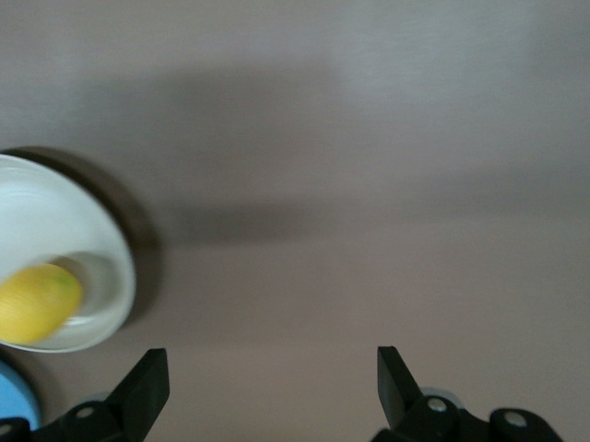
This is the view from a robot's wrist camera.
### Depth reading at the lemon near x=37, y=302? Reply in plain English.
11.4 inches from the camera.

### Can you tell me whether the surface at x=119, y=352 or the surface at x=27, y=47 is closer to the camera? Reply in plain English.
The surface at x=27, y=47 is closest.

### Find the distance between the surface at x=312, y=388 and the camera. Reply in plain English.
It's 15.3 inches away.

### Is the distance from the camera to the surface at x=492, y=85 smaller than the distance from the camera to the surface at x=224, y=230? (Y/N)
Y

### Which is further off, the surface at x=513, y=43 or the surface at x=418, y=295? Reply in plain English.
Looks like the surface at x=418, y=295.

### What's the 3D distance the lemon near x=37, y=302 to the surface at x=312, y=388? Reply in plain English.
They're about 10.9 inches apart.

